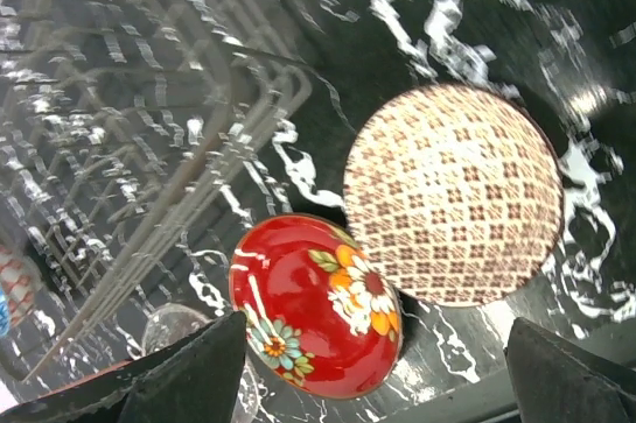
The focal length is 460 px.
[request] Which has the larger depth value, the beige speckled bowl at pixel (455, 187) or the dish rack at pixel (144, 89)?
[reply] the dish rack
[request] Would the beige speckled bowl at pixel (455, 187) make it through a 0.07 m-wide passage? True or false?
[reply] false
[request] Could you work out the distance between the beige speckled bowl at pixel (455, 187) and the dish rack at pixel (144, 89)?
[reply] approx. 0.303 m
